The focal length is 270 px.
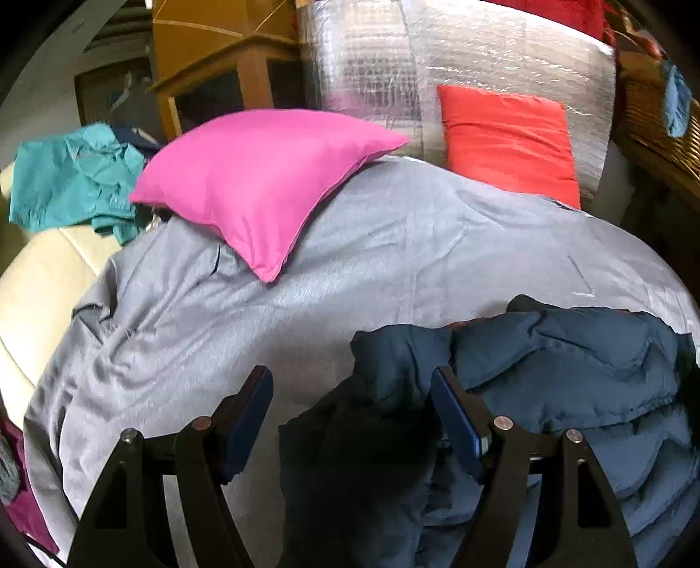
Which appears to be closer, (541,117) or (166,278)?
(166,278)

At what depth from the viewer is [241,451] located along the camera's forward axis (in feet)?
0.234

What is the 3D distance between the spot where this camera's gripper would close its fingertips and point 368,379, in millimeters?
28

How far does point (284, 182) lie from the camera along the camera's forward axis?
298 millimetres

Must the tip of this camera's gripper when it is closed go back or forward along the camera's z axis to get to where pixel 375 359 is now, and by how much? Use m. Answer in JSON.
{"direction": "forward", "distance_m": 0.023}

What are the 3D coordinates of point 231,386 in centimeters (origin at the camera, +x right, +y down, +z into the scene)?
(-11.5, 8.5, 23.4)

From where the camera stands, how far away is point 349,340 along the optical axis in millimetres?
267

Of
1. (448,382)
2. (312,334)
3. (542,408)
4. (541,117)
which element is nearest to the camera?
(448,382)

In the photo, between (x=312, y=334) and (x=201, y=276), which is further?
(x=201, y=276)

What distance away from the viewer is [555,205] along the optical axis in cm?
45.9

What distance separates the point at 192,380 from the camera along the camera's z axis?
0.784 feet

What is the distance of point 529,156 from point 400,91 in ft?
1.376

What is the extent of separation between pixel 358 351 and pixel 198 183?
0.306 meters

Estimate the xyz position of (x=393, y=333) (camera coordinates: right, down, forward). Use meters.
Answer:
(0.026, 0.020, 0.157)

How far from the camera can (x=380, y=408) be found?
0.477 ft

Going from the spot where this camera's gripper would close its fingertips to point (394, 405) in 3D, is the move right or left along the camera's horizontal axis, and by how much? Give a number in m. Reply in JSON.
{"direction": "right", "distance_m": 0.026}

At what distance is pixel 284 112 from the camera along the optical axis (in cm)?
38.1

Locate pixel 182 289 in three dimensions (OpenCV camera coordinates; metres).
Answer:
(-0.259, -0.016, 0.359)

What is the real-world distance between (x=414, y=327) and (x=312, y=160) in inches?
10.48

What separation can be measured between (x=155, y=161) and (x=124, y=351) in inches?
12.39

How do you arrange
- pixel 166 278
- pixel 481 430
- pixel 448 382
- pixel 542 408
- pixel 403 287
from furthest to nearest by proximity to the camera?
1. pixel 166 278
2. pixel 403 287
3. pixel 542 408
4. pixel 448 382
5. pixel 481 430

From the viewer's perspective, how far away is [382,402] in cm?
14.6

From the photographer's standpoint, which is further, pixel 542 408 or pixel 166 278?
pixel 166 278

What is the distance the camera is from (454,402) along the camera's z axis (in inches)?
3.37

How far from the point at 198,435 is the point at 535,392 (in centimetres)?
16.7

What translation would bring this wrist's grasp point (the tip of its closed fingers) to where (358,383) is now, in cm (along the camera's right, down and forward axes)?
(0.6, 1.6, 2.8)

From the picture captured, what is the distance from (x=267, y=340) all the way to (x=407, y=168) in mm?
388
